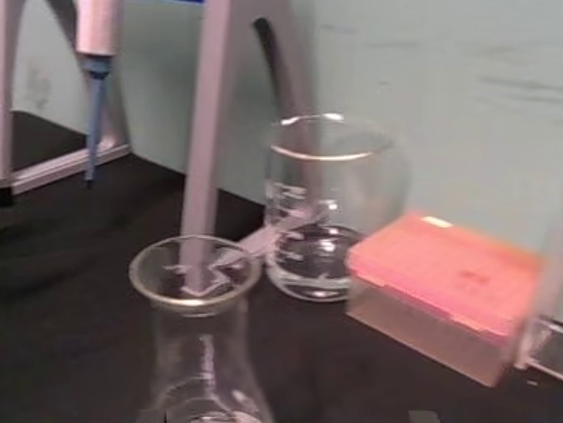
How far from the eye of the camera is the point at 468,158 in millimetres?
435

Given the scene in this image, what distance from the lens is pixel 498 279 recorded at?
1.263ft

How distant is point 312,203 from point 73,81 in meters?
0.478

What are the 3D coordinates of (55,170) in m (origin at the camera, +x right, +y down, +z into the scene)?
(-0.245, -0.044, 0.637)

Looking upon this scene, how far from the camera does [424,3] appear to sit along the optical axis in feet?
1.366

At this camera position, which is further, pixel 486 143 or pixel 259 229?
pixel 259 229

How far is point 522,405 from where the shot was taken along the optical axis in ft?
1.169

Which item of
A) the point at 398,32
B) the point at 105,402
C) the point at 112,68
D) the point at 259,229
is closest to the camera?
the point at 105,402

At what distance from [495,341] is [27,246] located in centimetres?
38.7

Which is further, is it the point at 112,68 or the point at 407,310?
the point at 112,68

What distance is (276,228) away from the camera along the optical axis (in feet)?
1.427

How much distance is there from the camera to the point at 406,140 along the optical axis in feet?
1.522

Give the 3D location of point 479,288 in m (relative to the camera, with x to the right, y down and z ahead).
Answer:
(0.124, 0.049, 0.377)

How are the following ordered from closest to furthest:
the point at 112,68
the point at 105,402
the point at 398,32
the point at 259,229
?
the point at 105,402, the point at 398,32, the point at 259,229, the point at 112,68

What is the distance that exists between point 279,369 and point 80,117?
51.9 cm

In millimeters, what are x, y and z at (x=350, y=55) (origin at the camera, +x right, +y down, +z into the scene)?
(53, -121, 470)

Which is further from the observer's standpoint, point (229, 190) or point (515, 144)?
point (229, 190)

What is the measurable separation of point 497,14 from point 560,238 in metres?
0.147

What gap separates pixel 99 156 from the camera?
669 mm

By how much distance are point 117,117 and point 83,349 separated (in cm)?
36.8

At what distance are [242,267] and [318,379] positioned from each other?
0.185 m

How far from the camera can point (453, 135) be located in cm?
43.7

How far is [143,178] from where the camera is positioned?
2.128ft
